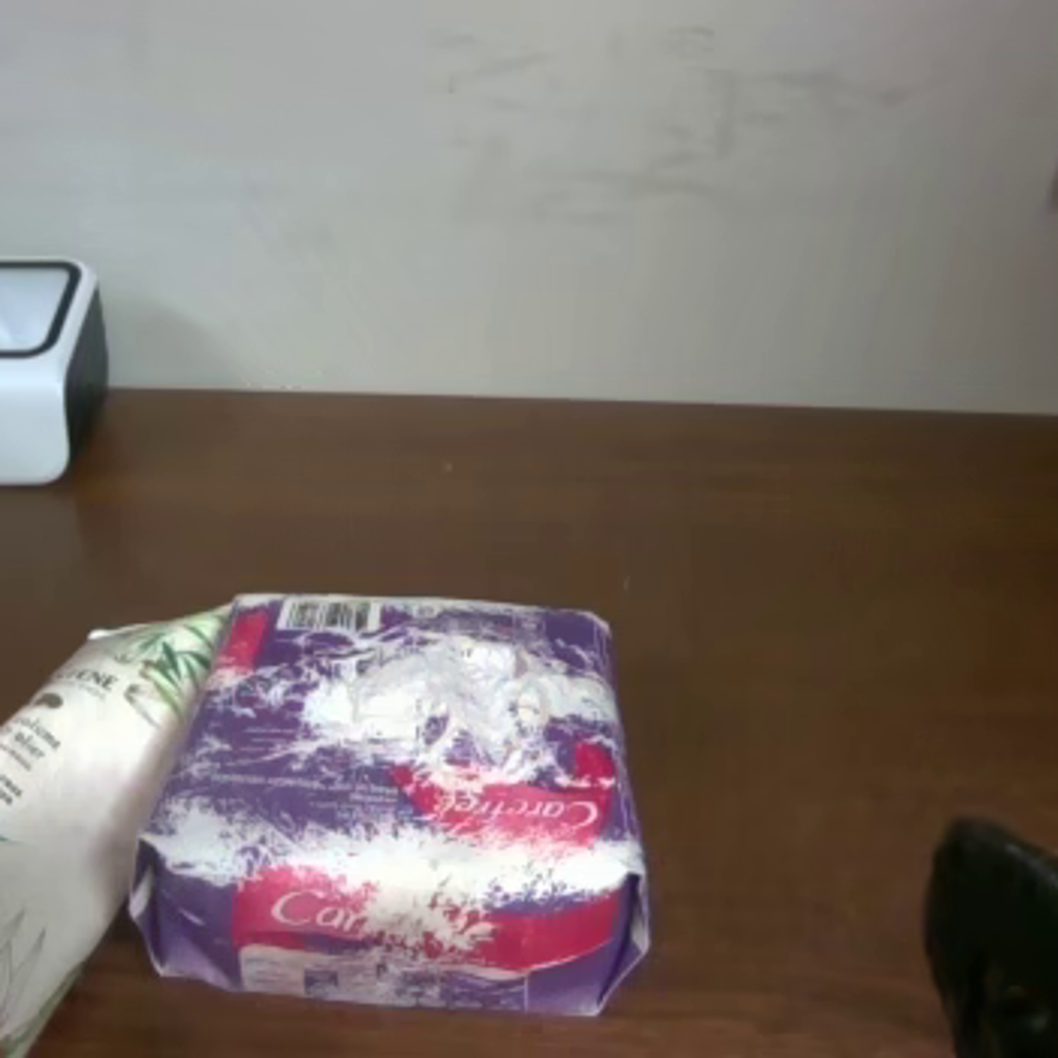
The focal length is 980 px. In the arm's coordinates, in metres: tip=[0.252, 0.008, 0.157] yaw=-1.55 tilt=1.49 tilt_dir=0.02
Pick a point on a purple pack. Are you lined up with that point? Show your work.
Purple pack: pixel (396, 863)
Spot straight below the gripper: below the picture
Gap right in the picture: about -0.006 m
Gap up in the picture: about 0.101 m
Picture right, in the arm's axes = (cos(yaw), sin(yaw)) = (cos(-1.55), sin(-1.55)) = (0.021, -1.000)
Picture up, in the arm's axes = (-sin(yaw), cos(yaw)) = (1.000, 0.021)
Move = gap right * picture right + gap up * picture up = -0.006 * (0.021, -1.000) + 0.101 * (1.000, 0.021) = (0.101, 0.008) m
Target = tip + move = (0.252, 0.008) + (0.101, 0.008) = (0.353, 0.016) m
Length of the move = sqrt(0.101^2 + 0.008^2) = 0.101 m
Lined up (within 0.02 m)? 0.101 >= 0.02, so no
